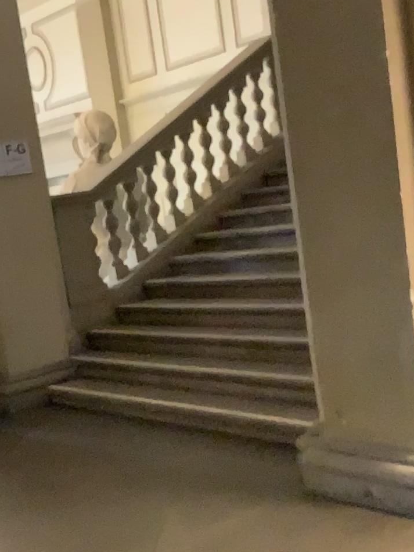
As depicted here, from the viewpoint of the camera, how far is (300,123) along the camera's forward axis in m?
3.92

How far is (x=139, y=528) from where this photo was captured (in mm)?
3951

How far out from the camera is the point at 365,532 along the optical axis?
11.9ft

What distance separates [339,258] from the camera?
3.92 metres

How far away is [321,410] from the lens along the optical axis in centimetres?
415

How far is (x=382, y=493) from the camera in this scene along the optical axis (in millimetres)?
3824

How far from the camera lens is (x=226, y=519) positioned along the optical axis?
3.94 metres
